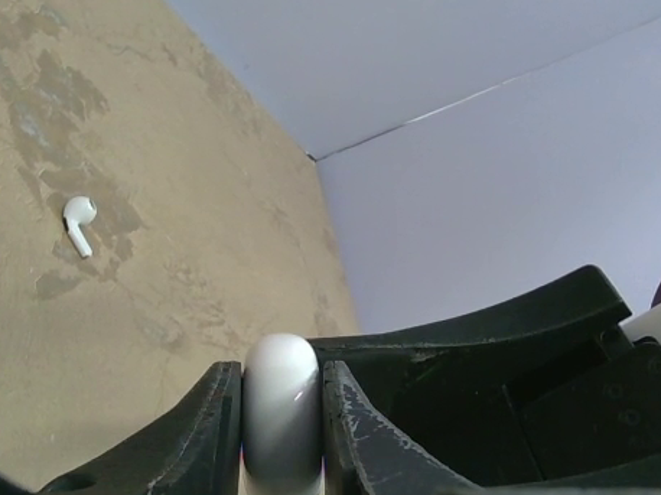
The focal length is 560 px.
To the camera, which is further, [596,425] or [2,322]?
[2,322]

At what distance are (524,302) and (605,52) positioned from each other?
79.2 centimetres

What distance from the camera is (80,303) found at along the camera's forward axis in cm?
28.8

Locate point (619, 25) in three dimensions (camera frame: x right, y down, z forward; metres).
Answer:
(0.412, -0.316, 0.826)

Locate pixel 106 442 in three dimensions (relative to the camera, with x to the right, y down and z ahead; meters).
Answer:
(-0.112, 0.097, 0.270)

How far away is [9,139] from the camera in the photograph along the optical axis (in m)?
0.282

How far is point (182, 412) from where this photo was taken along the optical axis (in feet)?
0.333

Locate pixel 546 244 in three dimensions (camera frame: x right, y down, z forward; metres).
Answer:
(0.299, -0.003, 0.788)

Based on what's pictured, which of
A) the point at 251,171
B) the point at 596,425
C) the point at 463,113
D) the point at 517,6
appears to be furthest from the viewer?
the point at 463,113

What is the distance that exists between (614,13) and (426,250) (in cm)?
41.3

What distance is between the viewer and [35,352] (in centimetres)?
24.9

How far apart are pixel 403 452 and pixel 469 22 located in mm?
747

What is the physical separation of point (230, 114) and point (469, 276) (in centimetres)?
40.9

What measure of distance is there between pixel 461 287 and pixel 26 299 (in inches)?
25.31

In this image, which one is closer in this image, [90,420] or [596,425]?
[596,425]

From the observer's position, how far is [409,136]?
91.0 centimetres

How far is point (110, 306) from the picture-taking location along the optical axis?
31.0 cm

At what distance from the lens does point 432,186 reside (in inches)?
34.24

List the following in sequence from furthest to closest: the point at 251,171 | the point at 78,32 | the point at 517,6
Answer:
the point at 517,6
the point at 251,171
the point at 78,32

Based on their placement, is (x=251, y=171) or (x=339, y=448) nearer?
(x=339, y=448)

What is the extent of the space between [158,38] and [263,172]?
0.193 m

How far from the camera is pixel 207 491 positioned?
84 mm

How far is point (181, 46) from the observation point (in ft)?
1.798
